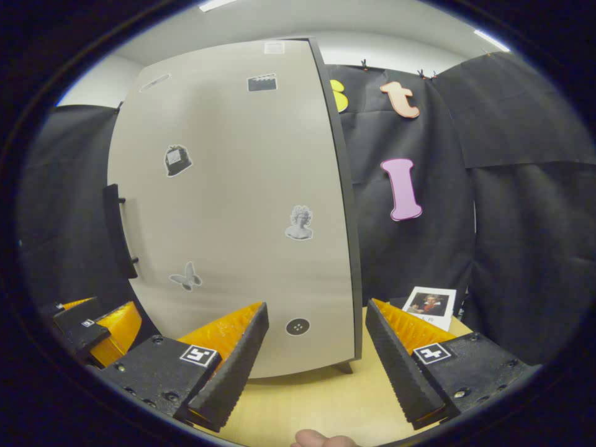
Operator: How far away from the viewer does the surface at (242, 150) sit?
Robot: I'd say 22.7 cm.
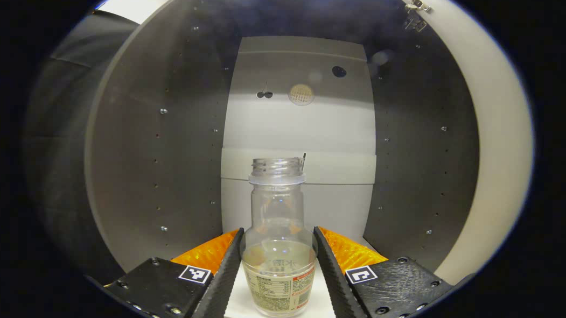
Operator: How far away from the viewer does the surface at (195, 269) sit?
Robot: I'd say 6.7 cm.
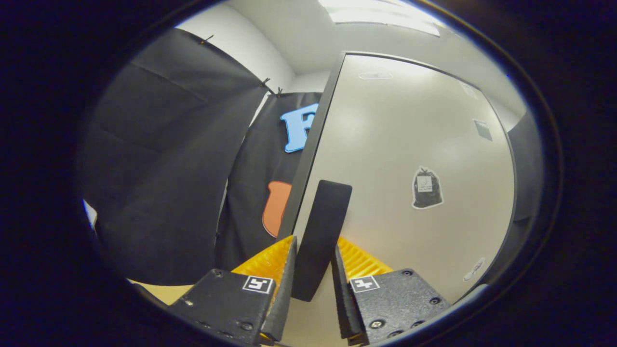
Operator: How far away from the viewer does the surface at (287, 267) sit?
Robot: I'd say 8.6 cm.
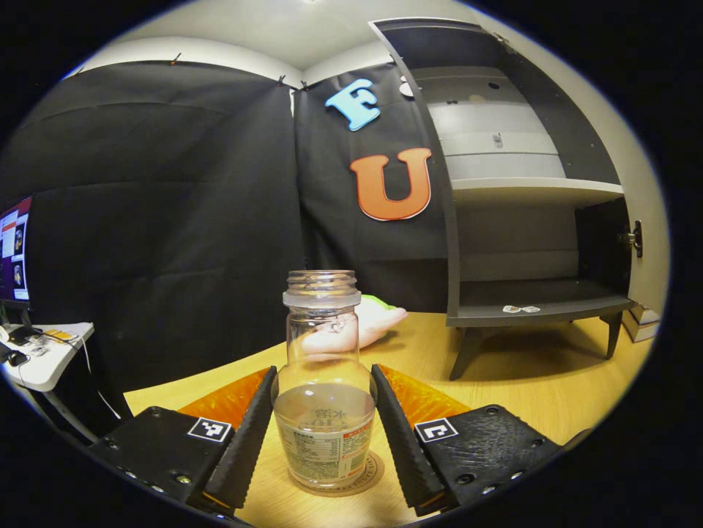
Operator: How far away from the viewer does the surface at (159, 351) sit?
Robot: I'd say 50.0 cm.
